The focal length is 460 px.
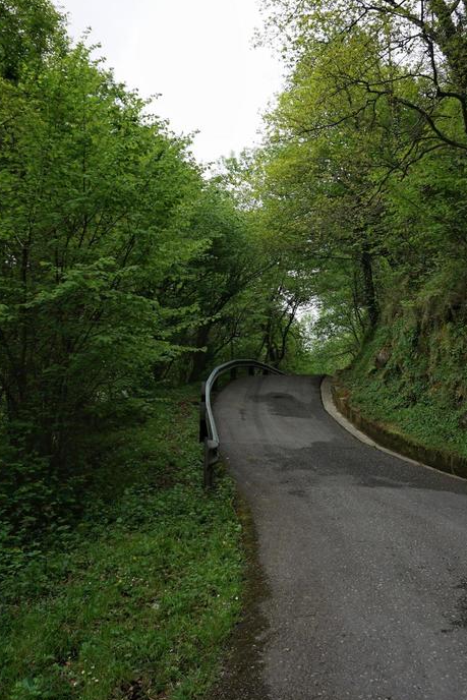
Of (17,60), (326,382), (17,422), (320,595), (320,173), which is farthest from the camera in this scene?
(326,382)

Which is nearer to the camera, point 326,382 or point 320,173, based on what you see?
point 320,173

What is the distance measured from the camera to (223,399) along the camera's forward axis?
1695 centimetres

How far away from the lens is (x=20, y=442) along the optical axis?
8127mm

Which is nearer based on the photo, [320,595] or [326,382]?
[320,595]

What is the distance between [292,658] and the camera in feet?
12.2

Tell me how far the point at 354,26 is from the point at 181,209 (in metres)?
5.24

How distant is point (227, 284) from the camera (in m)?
20.3

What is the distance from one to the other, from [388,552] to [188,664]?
2531 millimetres

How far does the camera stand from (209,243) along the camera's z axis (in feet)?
42.7

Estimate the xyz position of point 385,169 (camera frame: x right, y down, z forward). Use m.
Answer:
(3.74, -4.46, 10.66)

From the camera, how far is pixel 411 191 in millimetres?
10279

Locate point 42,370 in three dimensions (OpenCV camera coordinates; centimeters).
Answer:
(-307, 29, 781)

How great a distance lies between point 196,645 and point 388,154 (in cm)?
1086

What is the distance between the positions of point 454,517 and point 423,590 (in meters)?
2.15

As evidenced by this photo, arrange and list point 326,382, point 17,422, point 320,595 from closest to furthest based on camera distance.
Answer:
point 320,595, point 17,422, point 326,382

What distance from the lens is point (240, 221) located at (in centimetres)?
1970

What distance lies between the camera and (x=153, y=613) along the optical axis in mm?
4687

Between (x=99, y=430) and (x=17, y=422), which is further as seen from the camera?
(x=99, y=430)

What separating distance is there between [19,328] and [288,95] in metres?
14.3

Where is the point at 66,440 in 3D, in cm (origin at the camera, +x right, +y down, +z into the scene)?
(-289, 152, 857)

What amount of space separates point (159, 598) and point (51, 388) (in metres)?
4.23

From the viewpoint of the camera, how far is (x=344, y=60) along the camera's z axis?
27.7 ft
